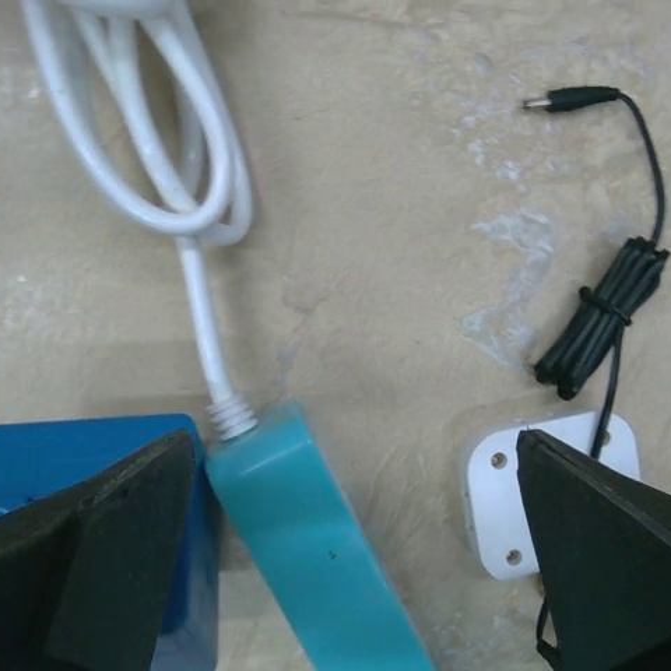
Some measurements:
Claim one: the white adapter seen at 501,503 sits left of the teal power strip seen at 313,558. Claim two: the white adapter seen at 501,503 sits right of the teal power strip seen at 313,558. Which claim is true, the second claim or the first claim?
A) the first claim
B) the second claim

B

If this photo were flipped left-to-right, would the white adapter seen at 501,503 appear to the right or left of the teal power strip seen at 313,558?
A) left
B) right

A

